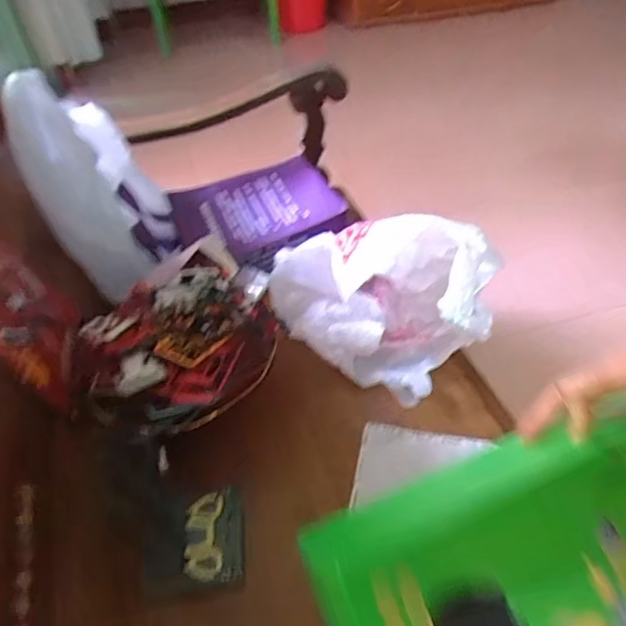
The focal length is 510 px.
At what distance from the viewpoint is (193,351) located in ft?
1.879

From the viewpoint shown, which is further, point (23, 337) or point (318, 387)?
point (318, 387)

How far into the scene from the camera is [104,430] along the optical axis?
1.836 ft

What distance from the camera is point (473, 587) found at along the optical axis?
0.269 meters

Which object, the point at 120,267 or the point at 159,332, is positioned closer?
the point at 159,332

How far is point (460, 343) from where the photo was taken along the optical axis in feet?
2.277

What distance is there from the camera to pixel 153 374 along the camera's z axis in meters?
0.570

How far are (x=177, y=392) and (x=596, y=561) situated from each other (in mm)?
412

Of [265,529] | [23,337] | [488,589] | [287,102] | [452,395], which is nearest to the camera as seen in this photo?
[488,589]

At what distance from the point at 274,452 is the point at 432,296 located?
0.929 ft

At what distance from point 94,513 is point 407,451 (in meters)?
0.359

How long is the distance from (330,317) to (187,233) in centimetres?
35.2

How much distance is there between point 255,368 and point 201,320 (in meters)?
0.093

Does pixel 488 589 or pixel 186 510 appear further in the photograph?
pixel 186 510

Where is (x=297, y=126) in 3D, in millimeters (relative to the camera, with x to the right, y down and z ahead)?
(-33, -381, 1049)

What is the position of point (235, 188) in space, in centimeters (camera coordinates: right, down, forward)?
(-14.4, -23.3, 95.8)

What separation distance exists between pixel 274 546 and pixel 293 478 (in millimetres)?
79

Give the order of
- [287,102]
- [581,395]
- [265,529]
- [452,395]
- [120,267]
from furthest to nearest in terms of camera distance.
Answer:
[287,102]
[120,267]
[452,395]
[265,529]
[581,395]

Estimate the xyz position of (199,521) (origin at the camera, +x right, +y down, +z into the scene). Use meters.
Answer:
(-0.128, 0.236, 0.580)

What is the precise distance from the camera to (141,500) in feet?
1.860

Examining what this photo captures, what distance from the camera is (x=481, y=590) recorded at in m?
0.268

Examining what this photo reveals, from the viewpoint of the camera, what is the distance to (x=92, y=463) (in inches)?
21.59

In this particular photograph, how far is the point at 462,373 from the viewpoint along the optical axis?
690 mm
